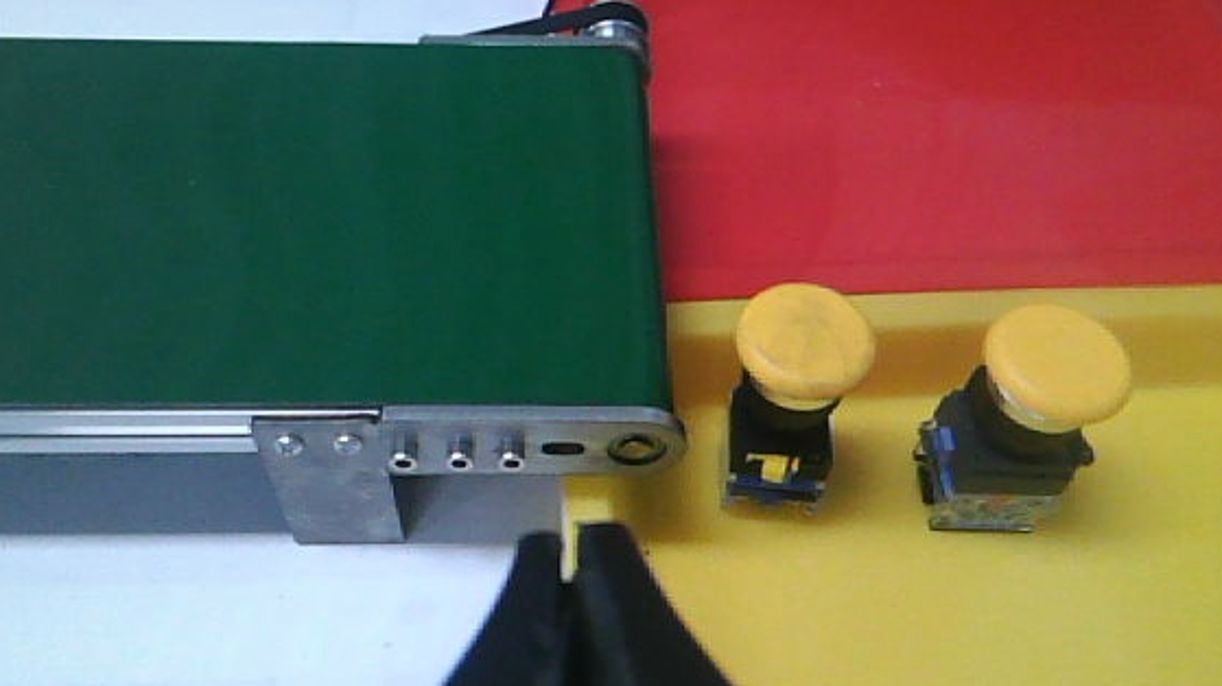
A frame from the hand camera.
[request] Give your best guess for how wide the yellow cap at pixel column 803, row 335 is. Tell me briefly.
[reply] Something like 3.6 cm.
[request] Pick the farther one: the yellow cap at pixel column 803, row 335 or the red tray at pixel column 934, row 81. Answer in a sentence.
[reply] The red tray is further away.
